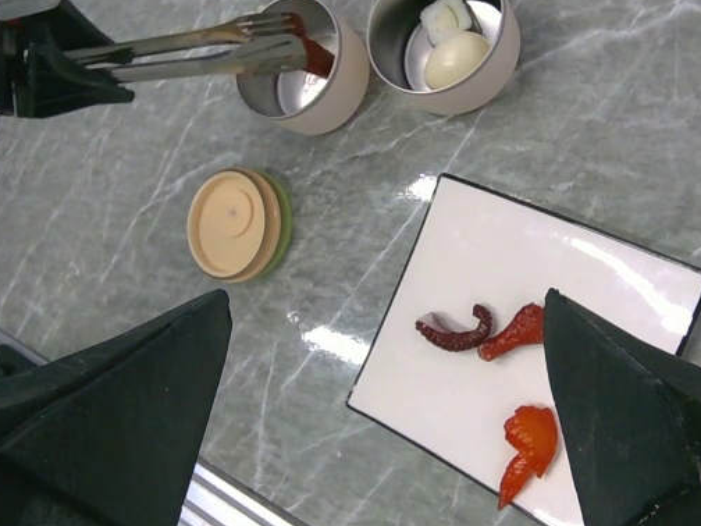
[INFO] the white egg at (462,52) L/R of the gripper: Right.
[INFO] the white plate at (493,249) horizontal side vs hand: Right.
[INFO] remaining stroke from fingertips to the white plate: 0.190 m.
